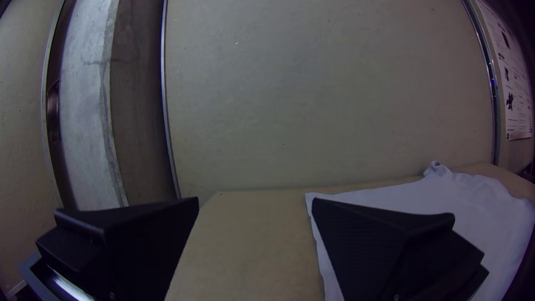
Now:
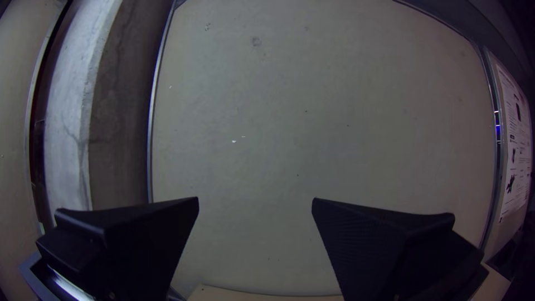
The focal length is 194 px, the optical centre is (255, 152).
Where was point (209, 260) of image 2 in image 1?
[225, 162]
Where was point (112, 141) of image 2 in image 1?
[130, 63]
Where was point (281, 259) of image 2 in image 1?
[295, 145]
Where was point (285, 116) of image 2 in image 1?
[275, 19]
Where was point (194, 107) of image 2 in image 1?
[200, 28]
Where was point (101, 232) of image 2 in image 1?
on the gripper
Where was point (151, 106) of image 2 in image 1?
[162, 37]
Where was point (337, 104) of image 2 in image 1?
[317, 7]
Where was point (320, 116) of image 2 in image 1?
[304, 16]
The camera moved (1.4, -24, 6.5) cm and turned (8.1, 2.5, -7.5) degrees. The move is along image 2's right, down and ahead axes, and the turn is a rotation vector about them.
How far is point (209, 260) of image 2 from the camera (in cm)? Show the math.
In image 1: (225, 162)
Lens distortion: too large to triangulate
Estimated depth: about 52.8 cm
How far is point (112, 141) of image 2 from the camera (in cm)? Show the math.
In image 1: (130, 63)
Lens distortion: too large to triangulate
Estimated depth: about 43.2 cm
